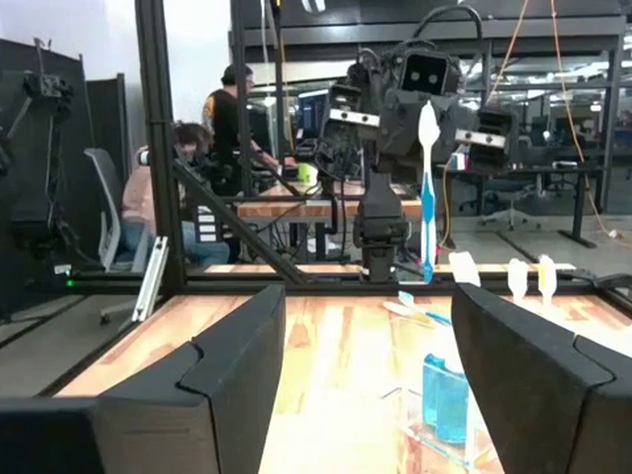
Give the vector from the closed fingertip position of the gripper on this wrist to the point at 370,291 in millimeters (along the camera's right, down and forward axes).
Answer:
(78, 75, 622)

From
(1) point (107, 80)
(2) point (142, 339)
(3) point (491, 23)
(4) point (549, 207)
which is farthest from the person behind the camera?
(4) point (549, 207)

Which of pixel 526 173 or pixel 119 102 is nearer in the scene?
pixel 119 102

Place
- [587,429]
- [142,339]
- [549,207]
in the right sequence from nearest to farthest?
1. [587,429]
2. [142,339]
3. [549,207]

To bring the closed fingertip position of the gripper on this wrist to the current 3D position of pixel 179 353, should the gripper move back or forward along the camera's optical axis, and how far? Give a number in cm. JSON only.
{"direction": "back", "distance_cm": 3.7}

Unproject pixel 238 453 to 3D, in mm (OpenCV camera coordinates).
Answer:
(-13, 36, 72)

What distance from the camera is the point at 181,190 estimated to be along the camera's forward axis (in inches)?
30.97

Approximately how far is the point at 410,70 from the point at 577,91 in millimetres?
4348

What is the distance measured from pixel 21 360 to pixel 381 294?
2.367m

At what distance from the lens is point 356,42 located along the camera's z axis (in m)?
3.675

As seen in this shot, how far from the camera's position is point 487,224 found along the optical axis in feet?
14.510

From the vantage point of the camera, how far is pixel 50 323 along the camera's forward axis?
2779mm

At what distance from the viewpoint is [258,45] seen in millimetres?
3535

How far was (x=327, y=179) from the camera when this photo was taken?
194.9 cm

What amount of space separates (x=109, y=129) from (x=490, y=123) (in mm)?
3651

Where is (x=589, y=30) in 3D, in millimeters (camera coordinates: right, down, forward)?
(2471, -1863, 3716)

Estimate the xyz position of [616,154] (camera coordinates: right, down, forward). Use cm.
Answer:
(291.7, -79.8, 398.2)

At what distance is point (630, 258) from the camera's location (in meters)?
3.332

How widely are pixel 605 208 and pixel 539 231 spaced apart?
2.142ft

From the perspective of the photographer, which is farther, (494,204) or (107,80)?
(494,204)

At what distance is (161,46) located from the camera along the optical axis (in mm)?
686

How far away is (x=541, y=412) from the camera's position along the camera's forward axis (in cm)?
7.3

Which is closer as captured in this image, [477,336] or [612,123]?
[477,336]

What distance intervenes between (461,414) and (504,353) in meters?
0.321

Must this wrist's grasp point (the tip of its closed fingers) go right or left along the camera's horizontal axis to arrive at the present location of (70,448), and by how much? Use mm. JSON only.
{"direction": "left", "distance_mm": 37}

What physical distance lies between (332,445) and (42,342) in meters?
2.675

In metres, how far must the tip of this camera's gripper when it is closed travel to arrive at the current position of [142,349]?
0.540
